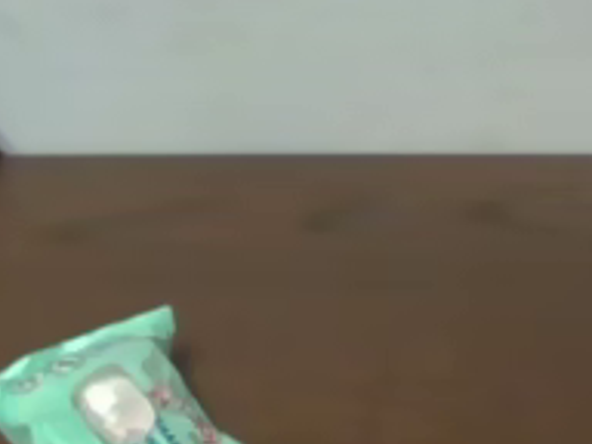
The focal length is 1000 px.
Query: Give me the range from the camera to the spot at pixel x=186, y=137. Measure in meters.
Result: 0.61 m.
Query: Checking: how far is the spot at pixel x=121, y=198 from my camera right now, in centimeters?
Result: 57 cm.
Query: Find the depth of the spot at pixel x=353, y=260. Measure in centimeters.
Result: 50 cm.
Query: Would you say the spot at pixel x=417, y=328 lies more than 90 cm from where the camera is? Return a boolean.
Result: False
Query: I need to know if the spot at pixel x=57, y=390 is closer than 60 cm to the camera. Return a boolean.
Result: True
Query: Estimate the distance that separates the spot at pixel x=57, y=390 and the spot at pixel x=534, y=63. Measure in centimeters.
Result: 36 cm.
